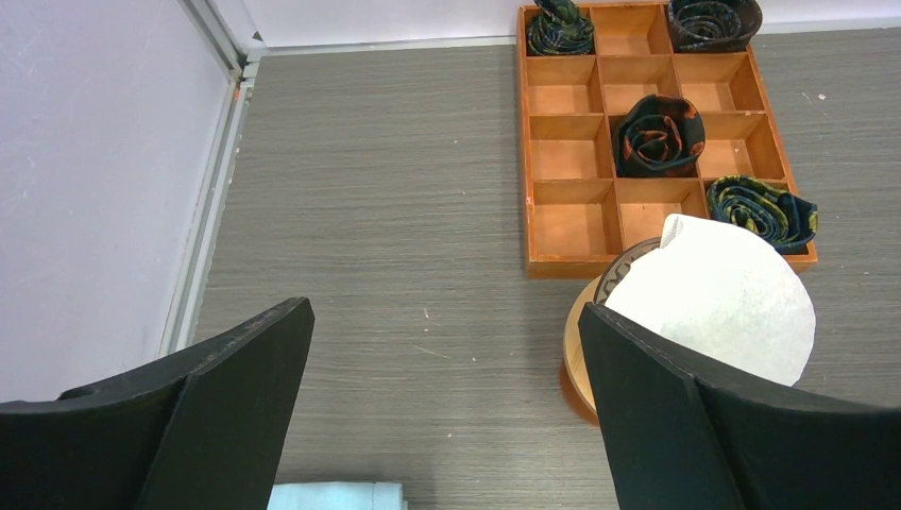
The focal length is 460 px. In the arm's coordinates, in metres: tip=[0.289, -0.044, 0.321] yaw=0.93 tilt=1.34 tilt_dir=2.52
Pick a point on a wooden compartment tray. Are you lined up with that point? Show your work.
Wooden compartment tray: pixel (595, 211)
Spot straight below the gripper: (466, 426)
Error right in the image: about 0.142 m
Error up in the image: about 0.216 m
Image right, in the arm's axes = (cos(yaw), sin(yaw)) = (cos(0.93), sin(0.93)) = (0.598, 0.802)
Image up, in the arm's axes = (-sin(yaw), cos(yaw)) = (-0.802, 0.598)
Move = error right * image right + error up * image up = 0.142 * (0.598, 0.802) + 0.216 * (-0.802, 0.598) = (-0.088, 0.243) m
Goal = tip + move = (0.289, -0.044) + (-0.088, 0.243) = (0.201, 0.199) m
Length of the move = sqrt((-0.088)^2 + 0.243^2) = 0.258 m
Lined up (within 0.02 m)? 0.258 >= 0.02, so no
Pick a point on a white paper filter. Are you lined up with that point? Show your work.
White paper filter: pixel (711, 291)
Spot straight below the gripper: (466, 426)
Error right in the image: about 0.134 m
Error up in the image: about 0.040 m
Image right, in the arm's axes = (cos(yaw), sin(yaw)) = (cos(0.93), sin(0.93)) = (0.598, 0.802)
Image up, in the arm's axes = (-sin(yaw), cos(yaw)) = (-0.802, 0.598)
Move = error right * image right + error up * image up = 0.134 * (0.598, 0.802) + 0.040 * (-0.802, 0.598) = (0.048, 0.131) m
Goal = tip + move = (0.289, -0.044) + (0.048, 0.131) = (0.337, 0.087) m
Length of the move = sqrt(0.048^2 + 0.131^2) = 0.140 m
Lined up (within 0.02 m)? 0.140 >= 0.02, so no
